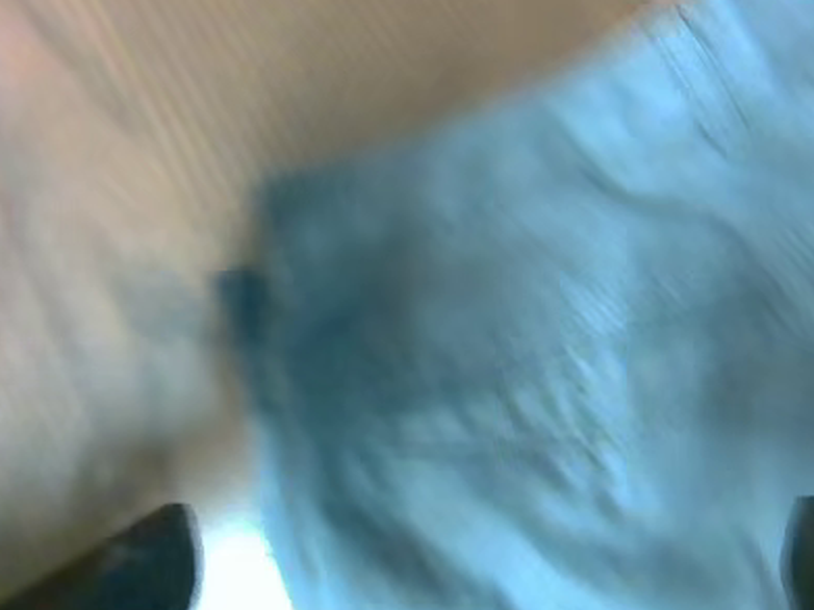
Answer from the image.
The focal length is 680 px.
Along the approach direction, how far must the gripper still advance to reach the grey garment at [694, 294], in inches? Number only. 5.4
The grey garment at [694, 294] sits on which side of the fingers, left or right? right
